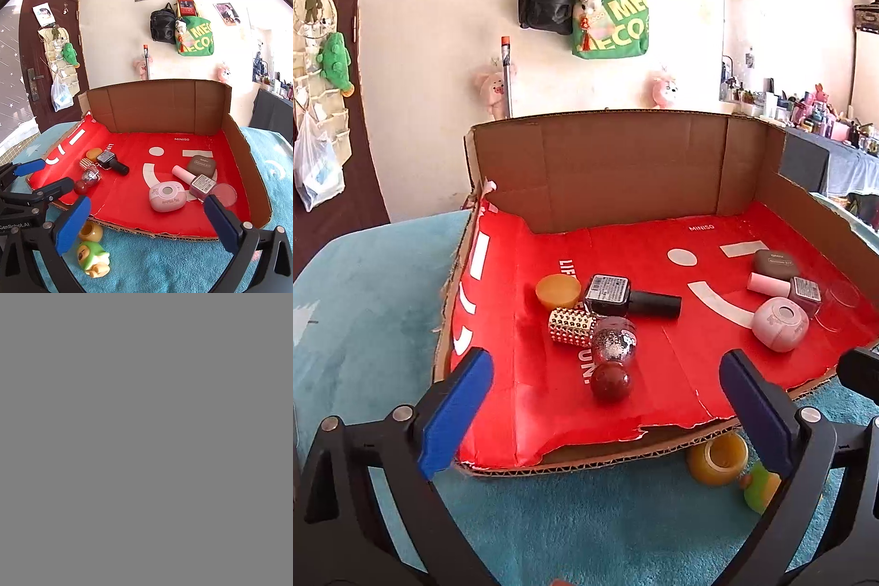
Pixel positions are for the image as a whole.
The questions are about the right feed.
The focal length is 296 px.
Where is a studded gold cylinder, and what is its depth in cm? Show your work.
Pixel: (572, 326)
Opposite edges: (548, 320), (593, 330)
Size in the image = √((593 - 548)² + (330 - 320)²) = 46 px
Real size ≈ 3.2 cm
Depth = focal length · real size / size in the image = 296 · 3.2 / 46 = 20.6 cm
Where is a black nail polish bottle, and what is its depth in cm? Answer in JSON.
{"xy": [629, 297], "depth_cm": 22.7}
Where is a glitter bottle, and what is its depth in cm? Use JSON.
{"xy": [616, 340], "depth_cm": 18.4}
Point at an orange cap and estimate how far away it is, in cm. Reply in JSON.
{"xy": [558, 291], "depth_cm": 23.4}
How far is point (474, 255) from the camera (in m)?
0.228
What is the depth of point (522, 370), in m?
0.178
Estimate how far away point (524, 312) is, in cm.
21.8
